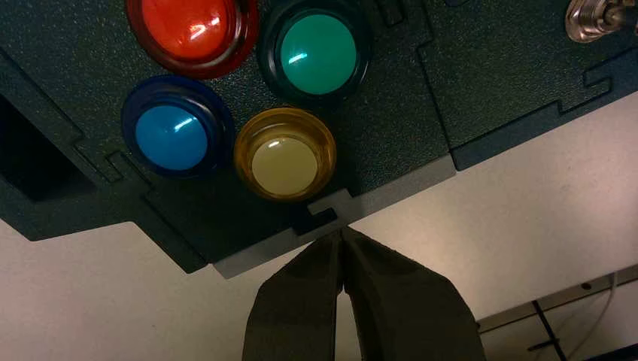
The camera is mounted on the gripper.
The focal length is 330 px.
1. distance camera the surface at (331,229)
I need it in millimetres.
133 mm or so.
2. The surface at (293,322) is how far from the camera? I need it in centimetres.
About 7.0 cm.
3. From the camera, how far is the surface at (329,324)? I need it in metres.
Close to 0.070 m.
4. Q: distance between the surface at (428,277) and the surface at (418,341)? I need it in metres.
Estimated: 0.022 m.
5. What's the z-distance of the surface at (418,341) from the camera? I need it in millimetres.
About 69 mm.
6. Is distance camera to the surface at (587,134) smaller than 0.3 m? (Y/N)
Y.
